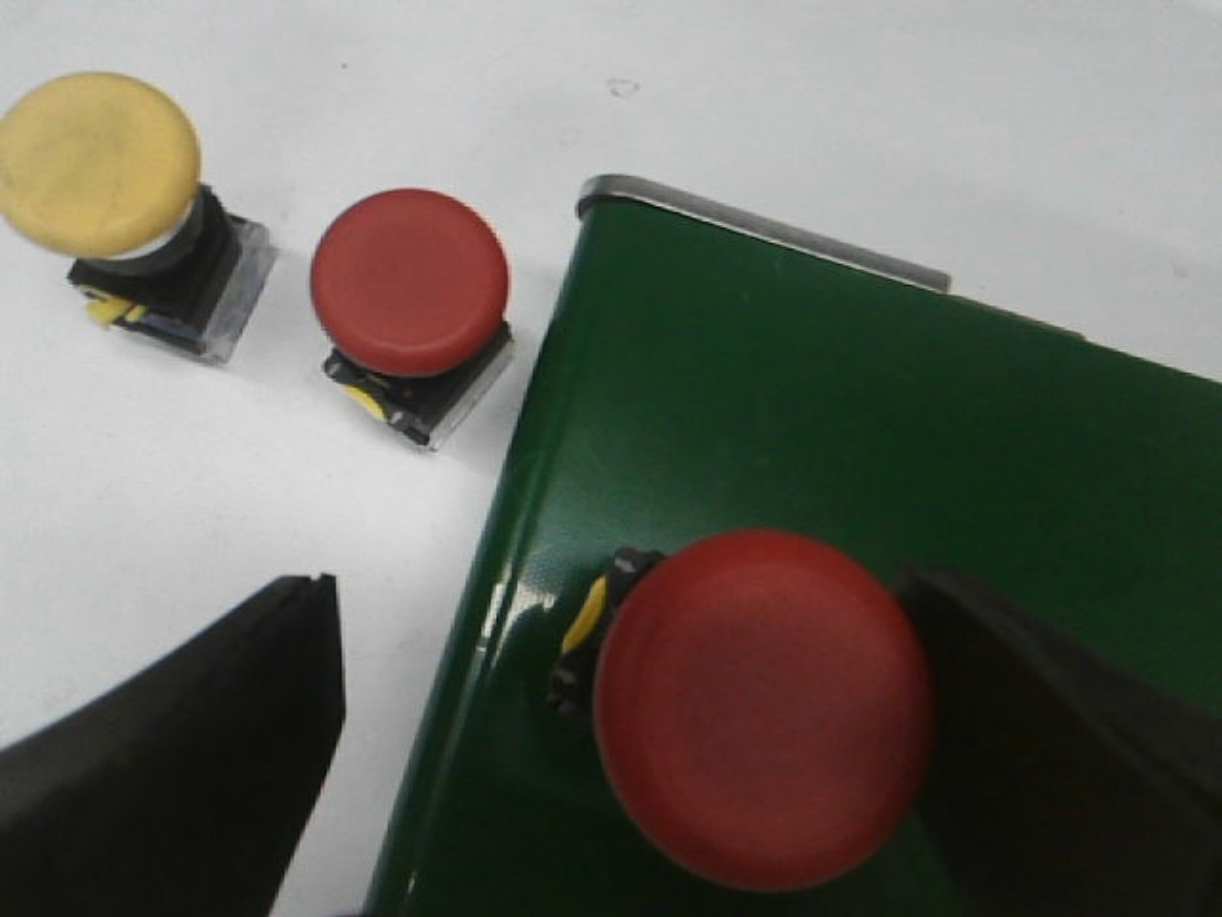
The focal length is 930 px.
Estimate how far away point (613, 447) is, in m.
0.186
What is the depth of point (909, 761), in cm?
10.0
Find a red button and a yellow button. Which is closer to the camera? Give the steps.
Red button: pixel (766, 707), depth ≈ 10.1 cm
Yellow button: pixel (100, 151), depth ≈ 18.2 cm
Compare the depths: 10.1 < 18.2
Closer to the camera: red button
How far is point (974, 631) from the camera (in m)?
0.095
